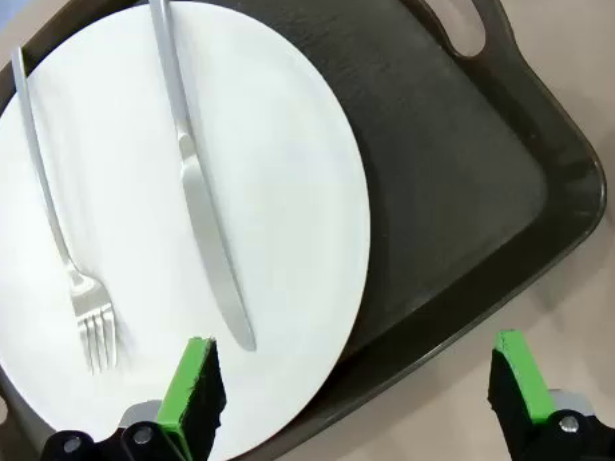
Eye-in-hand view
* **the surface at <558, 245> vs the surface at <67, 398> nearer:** surface at <558, 245>
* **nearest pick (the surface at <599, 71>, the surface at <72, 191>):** surface at <599, 71>
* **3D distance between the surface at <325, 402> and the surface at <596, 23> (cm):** 25.1
